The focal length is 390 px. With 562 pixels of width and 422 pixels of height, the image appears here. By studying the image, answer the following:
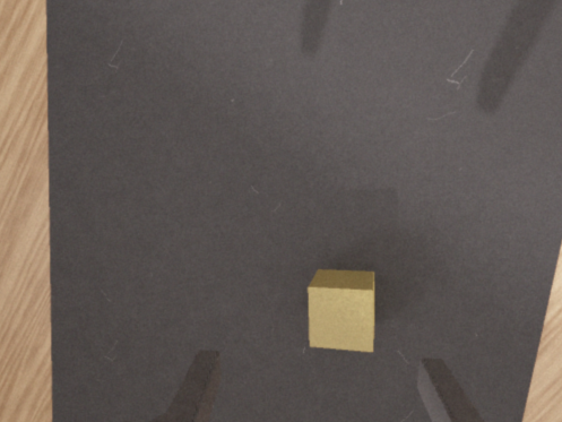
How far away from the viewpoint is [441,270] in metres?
0.239

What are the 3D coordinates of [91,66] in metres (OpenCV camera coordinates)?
(-0.138, -0.105, 0.280)

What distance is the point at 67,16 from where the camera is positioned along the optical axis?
280mm

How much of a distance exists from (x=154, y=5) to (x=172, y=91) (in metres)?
0.058

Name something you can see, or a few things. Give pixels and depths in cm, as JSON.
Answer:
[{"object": "block", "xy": [342, 310], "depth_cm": 22.1}]

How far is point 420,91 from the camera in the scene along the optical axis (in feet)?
0.748

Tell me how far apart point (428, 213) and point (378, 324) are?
0.261ft

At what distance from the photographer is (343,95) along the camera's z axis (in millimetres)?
239

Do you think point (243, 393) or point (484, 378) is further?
point (243, 393)

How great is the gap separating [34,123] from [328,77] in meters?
0.231

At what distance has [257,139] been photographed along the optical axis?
257mm

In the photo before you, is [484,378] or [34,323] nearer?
[484,378]

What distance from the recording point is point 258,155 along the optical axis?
25.8 centimetres

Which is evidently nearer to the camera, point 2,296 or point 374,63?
point 374,63

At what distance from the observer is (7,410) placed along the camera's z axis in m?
0.353

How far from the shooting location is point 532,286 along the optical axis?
228 mm

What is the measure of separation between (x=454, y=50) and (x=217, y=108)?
149mm

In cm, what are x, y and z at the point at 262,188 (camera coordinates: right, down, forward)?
(-1.2, -1.5, 26.1)
